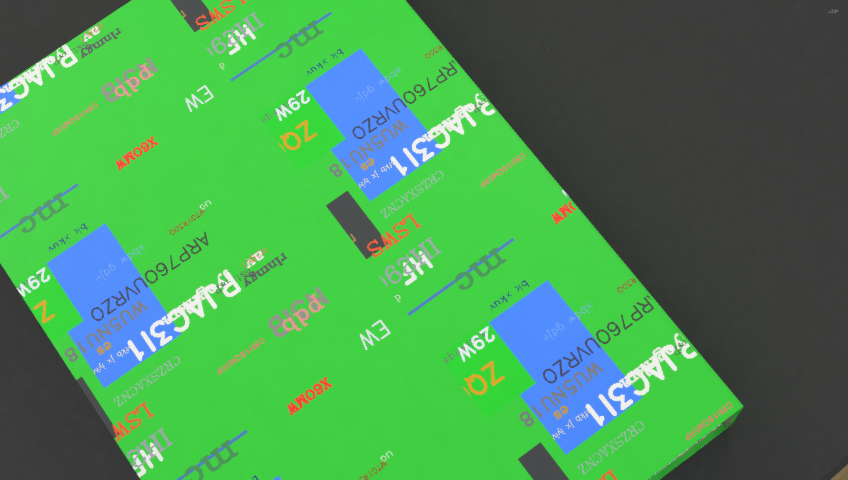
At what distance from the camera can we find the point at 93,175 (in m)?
0.44

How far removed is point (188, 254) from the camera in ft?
1.41

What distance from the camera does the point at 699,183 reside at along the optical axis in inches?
17.94

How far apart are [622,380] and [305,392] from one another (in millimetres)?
94

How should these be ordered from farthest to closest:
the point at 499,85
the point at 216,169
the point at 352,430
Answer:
the point at 499,85
the point at 216,169
the point at 352,430

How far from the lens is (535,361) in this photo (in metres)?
0.41

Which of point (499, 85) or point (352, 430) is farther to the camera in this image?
point (499, 85)

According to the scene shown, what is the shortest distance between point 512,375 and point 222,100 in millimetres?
131

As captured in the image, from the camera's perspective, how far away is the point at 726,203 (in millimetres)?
453

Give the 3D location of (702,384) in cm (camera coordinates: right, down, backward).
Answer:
(8.2, 4.2, -40.5)

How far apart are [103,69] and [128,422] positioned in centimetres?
11.9

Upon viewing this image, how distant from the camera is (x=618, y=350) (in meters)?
0.41

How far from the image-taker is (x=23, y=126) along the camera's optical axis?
45.0 cm

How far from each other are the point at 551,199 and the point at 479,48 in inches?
3.03

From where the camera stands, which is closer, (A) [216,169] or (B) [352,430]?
(B) [352,430]

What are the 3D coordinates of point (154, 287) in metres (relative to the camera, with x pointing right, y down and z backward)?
(-0.084, 0.015, -0.428)

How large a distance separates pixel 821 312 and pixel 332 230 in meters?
0.16

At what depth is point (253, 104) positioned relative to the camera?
0.45 metres

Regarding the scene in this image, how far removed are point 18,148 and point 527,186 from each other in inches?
6.50

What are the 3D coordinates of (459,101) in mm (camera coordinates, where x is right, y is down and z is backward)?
(11, -44, -440)

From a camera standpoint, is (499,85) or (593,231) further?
(499,85)

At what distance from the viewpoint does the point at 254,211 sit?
1.423 feet

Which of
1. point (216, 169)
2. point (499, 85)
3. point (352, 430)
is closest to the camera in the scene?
point (352, 430)
